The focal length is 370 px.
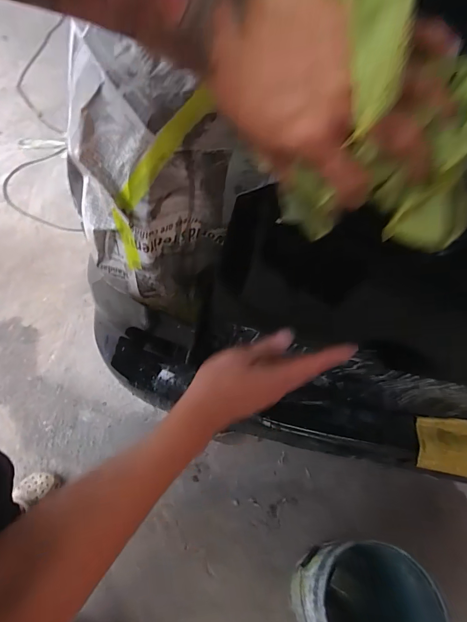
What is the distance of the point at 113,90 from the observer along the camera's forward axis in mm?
297

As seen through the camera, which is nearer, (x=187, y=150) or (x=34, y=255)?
(x=187, y=150)

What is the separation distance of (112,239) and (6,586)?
329mm

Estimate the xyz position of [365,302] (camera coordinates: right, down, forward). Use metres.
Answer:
(0.153, -0.005, 0.471)

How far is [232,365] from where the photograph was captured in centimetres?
33.9

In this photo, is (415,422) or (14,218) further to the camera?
(14,218)

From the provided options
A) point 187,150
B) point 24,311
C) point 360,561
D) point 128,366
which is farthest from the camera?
point 24,311

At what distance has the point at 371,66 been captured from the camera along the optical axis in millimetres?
221

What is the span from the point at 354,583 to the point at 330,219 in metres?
1.129

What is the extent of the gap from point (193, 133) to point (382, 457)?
640 millimetres

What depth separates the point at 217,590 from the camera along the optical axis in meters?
1.045

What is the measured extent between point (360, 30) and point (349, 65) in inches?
0.64

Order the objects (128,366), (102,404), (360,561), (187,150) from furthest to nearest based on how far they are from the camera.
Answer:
1. (102,404)
2. (360,561)
3. (128,366)
4. (187,150)

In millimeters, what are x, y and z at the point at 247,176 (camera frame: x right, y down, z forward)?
(9, -129, 384)

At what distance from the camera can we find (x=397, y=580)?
96.2cm

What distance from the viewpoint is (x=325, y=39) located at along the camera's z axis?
0.754 ft

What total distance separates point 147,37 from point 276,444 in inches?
47.35

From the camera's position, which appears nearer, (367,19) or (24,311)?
(367,19)

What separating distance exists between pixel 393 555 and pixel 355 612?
0.600ft

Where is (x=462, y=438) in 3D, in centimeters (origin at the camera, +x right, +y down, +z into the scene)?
(39.6, 23.4, 68.7)

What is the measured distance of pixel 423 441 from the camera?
2.230 ft

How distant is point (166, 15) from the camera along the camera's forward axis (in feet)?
0.695

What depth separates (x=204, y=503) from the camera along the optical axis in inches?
45.95
